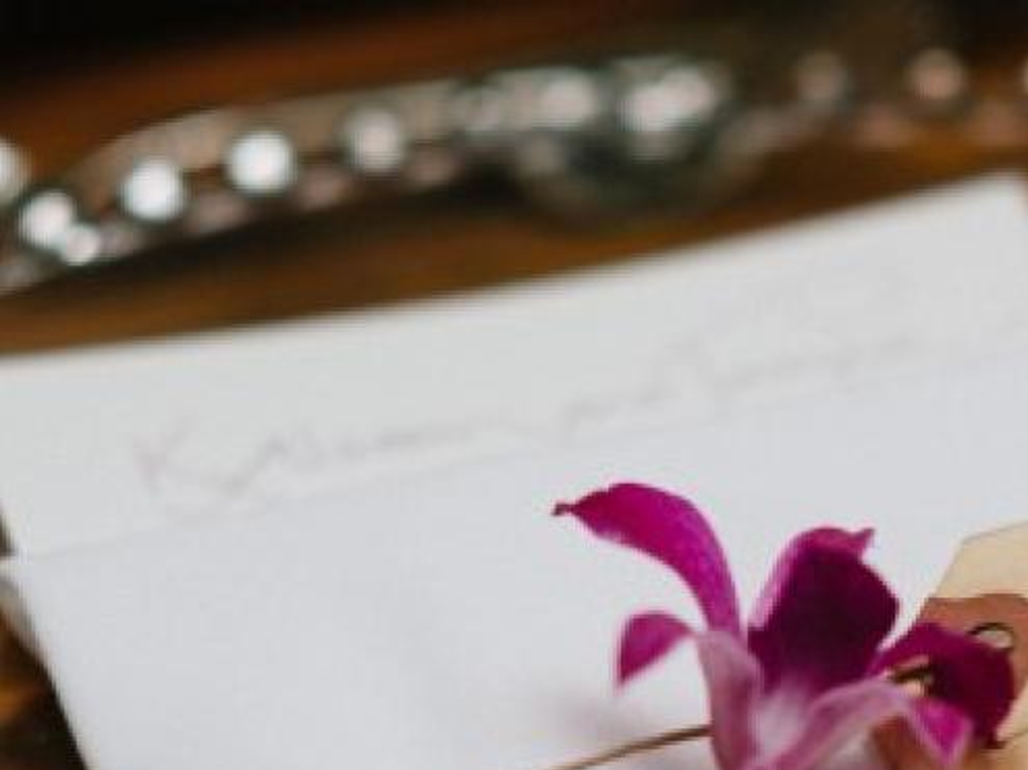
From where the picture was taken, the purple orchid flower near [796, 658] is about 42 centimeters away.
